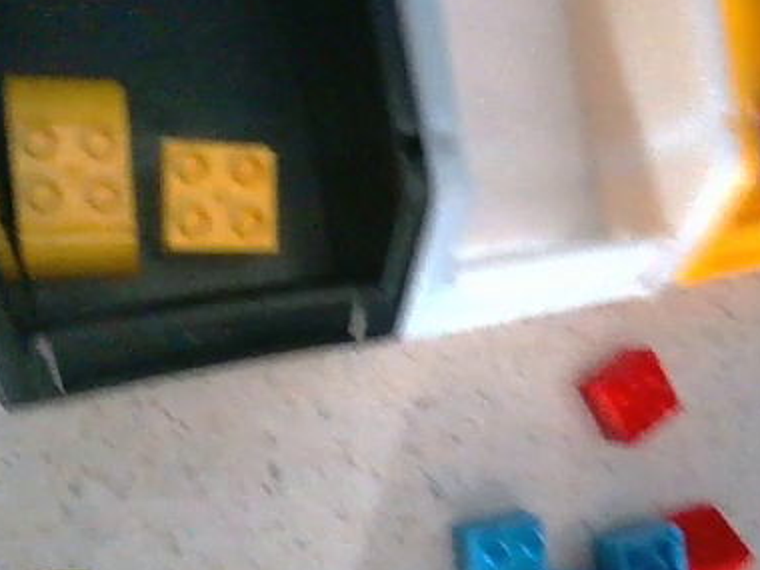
The actual length of the yellow lego near (69,125) is close to 0.060 m.
